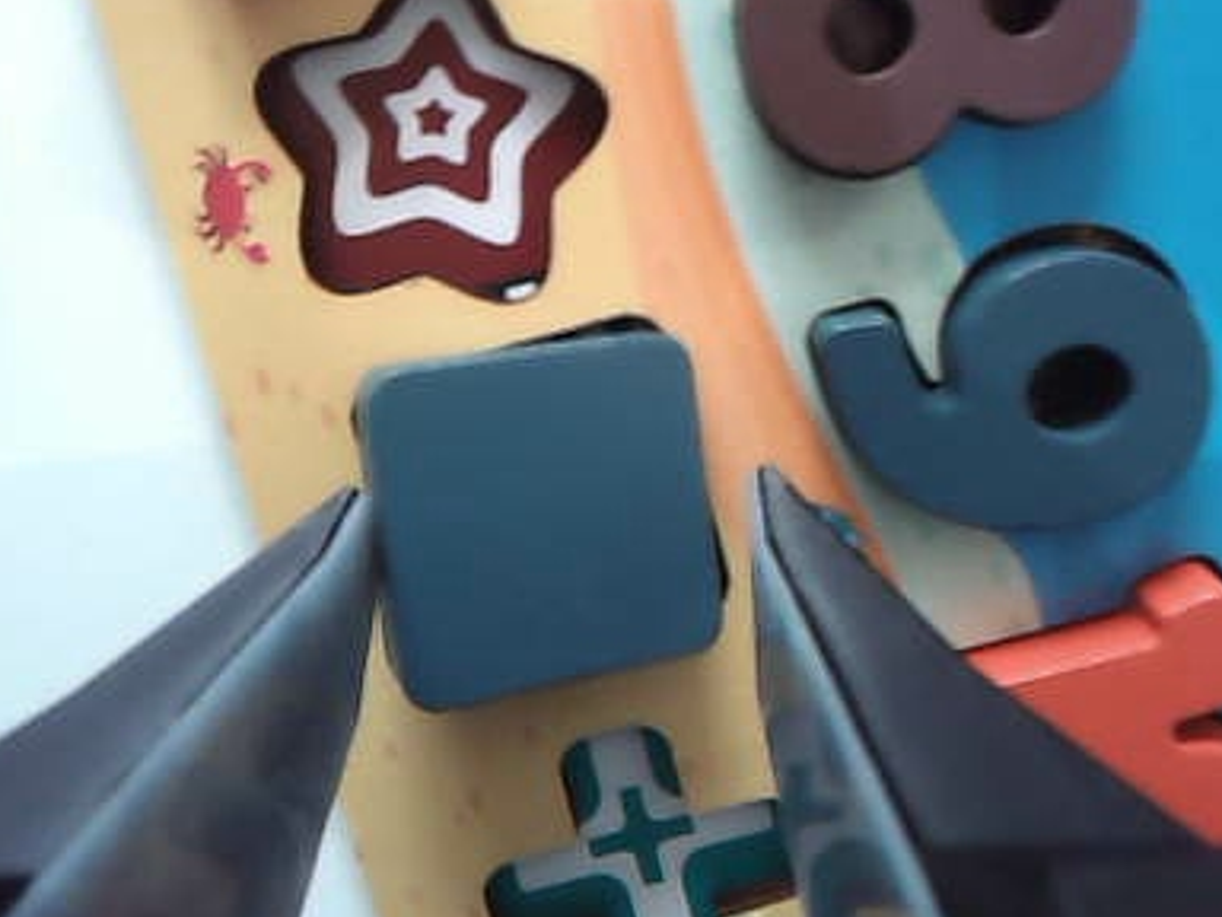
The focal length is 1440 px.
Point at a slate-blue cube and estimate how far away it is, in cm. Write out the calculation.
Pixel: (539, 466)
Edge pixels: (513, 347), (566, 677)
Apparent size = √((566 − 513)² + (677 − 347)²) = 334 px
Physical size ≈ 3.0 cm
Distance from the camera = focal length × physical size ÷ apparent size = 1440 × 3.0 ÷ 334 = 12.9 cm
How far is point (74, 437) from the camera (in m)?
0.154
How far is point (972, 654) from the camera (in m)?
0.160
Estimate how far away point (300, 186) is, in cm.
15.0
